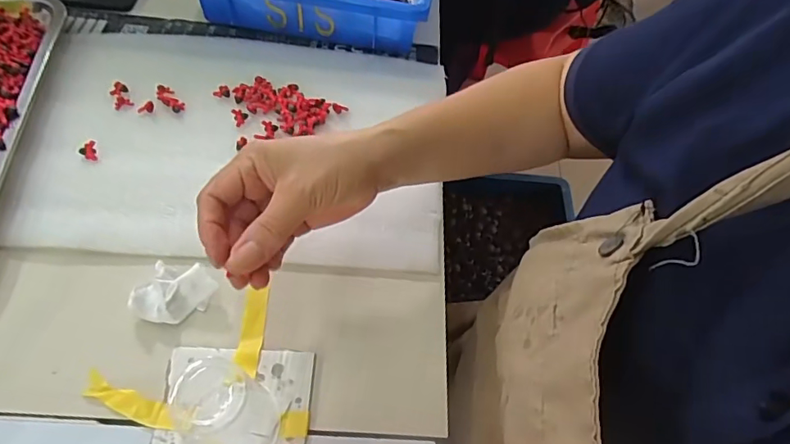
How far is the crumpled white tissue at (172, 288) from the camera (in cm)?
34.7
